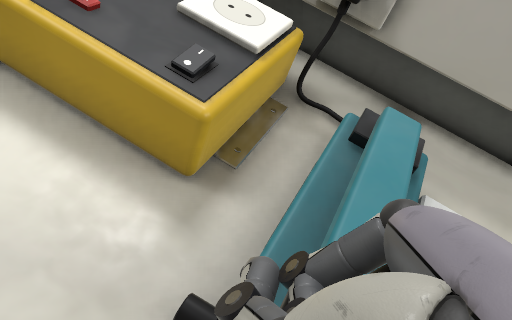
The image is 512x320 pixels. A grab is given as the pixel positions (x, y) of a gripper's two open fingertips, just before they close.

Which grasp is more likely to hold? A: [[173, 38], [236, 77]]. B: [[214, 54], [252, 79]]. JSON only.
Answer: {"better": "A", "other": "misses"}

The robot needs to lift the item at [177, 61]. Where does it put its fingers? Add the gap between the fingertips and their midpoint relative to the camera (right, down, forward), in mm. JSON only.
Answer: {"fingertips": [[170, 50], [216, 78]], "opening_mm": 43, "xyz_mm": [-47, -72, 312]}

